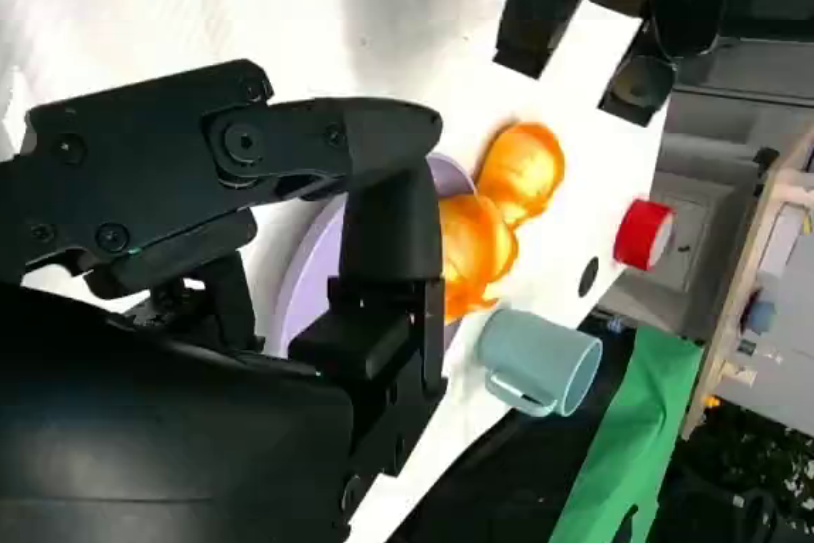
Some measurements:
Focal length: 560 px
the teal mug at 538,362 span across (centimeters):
11.4
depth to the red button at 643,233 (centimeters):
73.5
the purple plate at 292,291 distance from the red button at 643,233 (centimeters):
61.5
